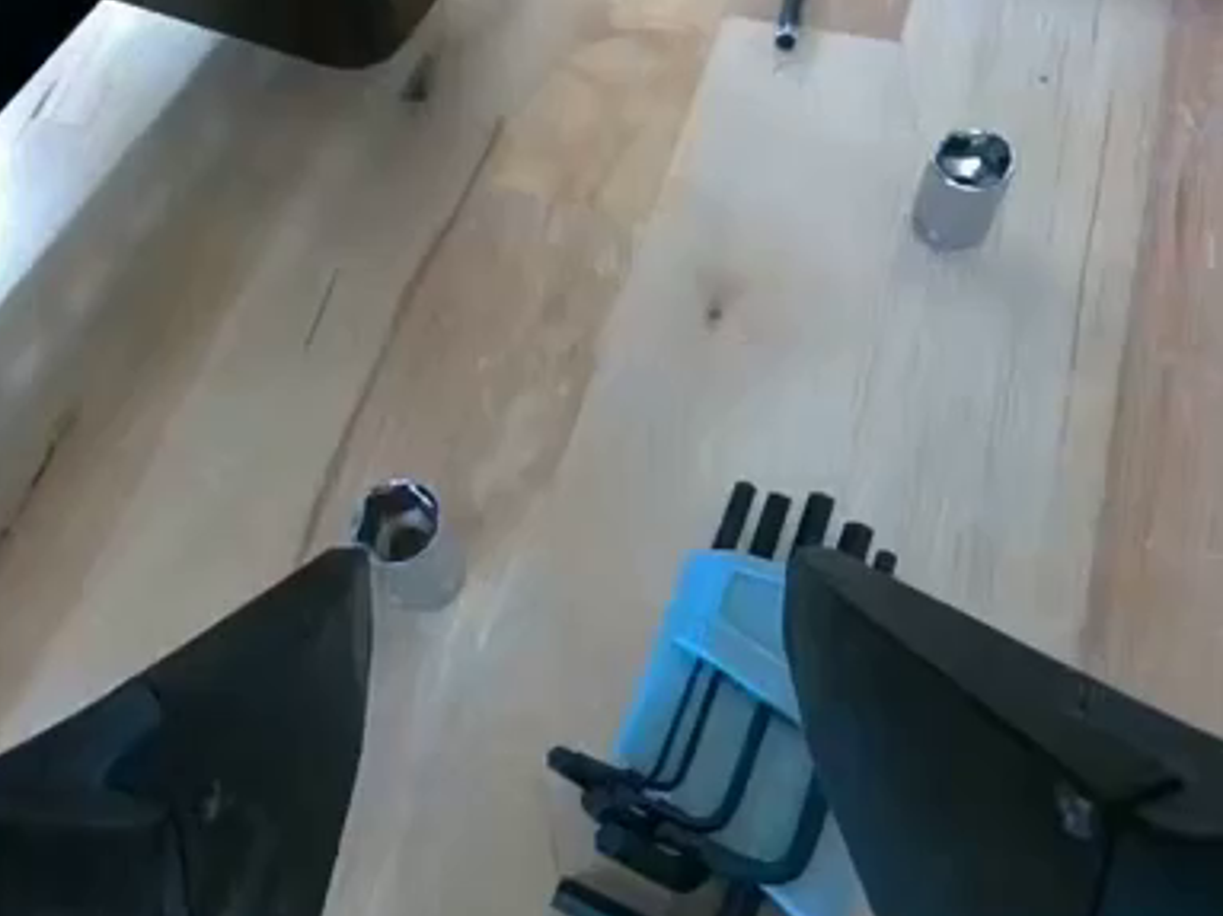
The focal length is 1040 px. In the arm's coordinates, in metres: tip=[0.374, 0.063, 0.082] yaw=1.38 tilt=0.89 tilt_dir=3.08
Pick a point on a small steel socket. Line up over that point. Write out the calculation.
Small steel socket: at (972, 167)
Spot straight below the gripper: (627, 759)
Offset right in the picture ≈ 0.077 m
Offset up in the picture ≈ 0.112 m
Picture right, in the arm's axes = (cos(yaw), sin(yaw)) = (cos(1.38), sin(1.38)) = (0.190, 0.982)
Picture up, in the arm's axes = (-sin(yaw), cos(yaw)) = (-0.982, 0.190)
Move = offset right × picture right + offset up × picture up = 0.077 × (0.190, 0.982) + 0.112 × (-0.982, 0.190) = (-0.095, 0.097) m
New position = tip + move = (0.374, 0.063) + (-0.095, 0.097) = (0.279, 0.160) m
Distance to move = √((-0.095)² + 0.097²) = 0.136 m
Lined up before the move (within 0.02 m)? 0.136 ≥ 0.02, so no
